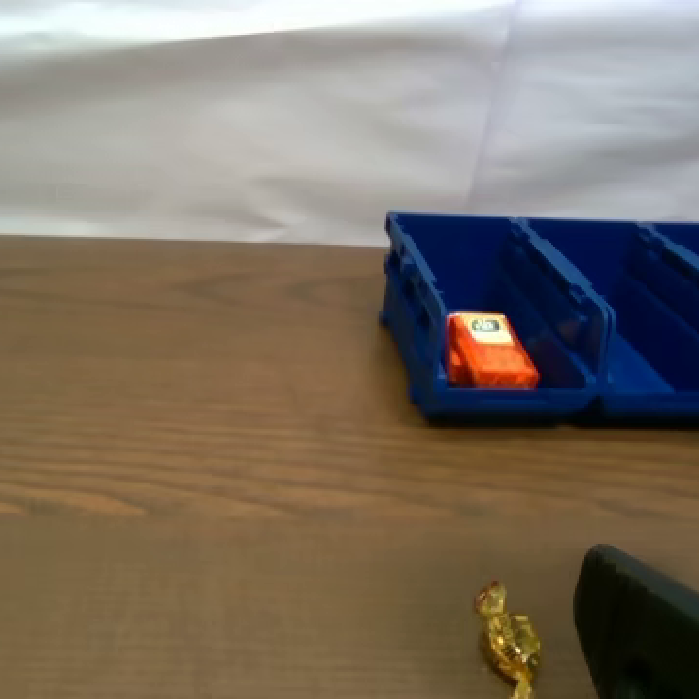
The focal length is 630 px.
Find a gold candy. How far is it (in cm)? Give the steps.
Location: (509, 637)
Edges: (486, 657), (531, 627)
Size in pixels = sqrt((531 - 486)^2 + (657 - 627)^2) = 54 px
Actual size ≈ 2.3 cm
Depth = focal length * actual size / size in pixels = 630 * 2.3 / 54 = 26.8 cm
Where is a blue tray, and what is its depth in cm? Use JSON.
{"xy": [608, 263], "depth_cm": 48.7}
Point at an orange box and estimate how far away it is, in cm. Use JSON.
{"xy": [488, 358], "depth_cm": 37.4}
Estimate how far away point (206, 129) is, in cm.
54.5
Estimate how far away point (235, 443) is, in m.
0.367
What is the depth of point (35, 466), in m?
0.344
